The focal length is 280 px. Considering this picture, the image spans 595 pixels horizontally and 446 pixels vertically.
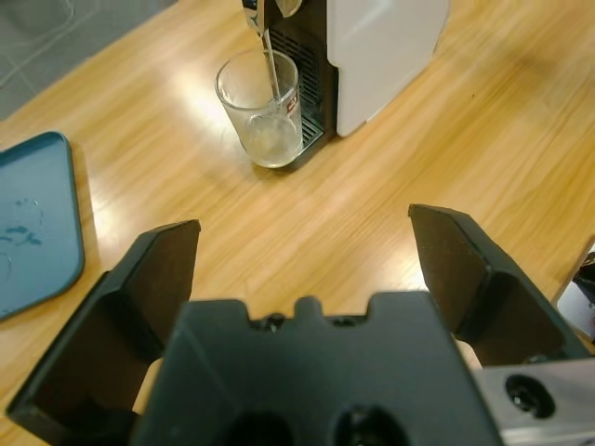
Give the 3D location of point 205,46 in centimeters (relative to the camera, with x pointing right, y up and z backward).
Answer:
(-15.0, 29.9, -42.2)

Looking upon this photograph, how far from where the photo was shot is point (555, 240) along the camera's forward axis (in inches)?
10.94

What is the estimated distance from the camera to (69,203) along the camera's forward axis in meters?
0.335

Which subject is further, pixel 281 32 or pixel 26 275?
pixel 26 275

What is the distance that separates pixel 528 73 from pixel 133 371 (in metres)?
0.517

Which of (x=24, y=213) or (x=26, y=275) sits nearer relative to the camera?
(x=26, y=275)

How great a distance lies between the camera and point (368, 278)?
0.278m

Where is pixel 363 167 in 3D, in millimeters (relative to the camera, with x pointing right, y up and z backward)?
(71, 86, -325)

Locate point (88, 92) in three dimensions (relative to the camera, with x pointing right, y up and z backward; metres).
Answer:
(-0.322, 0.223, -0.407)

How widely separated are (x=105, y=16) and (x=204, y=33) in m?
2.042

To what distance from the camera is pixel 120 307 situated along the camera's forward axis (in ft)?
0.240

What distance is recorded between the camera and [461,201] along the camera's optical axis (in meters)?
0.301

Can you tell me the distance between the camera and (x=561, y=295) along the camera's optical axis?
0.846 ft

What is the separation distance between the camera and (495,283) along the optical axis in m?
0.073

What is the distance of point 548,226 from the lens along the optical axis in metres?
0.284

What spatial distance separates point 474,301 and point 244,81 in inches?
10.81

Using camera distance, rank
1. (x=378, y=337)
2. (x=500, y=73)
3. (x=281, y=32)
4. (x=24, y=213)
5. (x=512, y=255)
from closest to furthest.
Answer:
1. (x=378, y=337)
2. (x=281, y=32)
3. (x=512, y=255)
4. (x=24, y=213)
5. (x=500, y=73)

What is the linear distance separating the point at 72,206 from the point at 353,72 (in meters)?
0.349

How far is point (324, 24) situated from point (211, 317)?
0.778 feet

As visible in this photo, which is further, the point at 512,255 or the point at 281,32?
the point at 512,255

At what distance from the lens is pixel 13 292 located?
299mm

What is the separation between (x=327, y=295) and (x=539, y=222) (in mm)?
235

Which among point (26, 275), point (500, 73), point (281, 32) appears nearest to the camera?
point (281, 32)
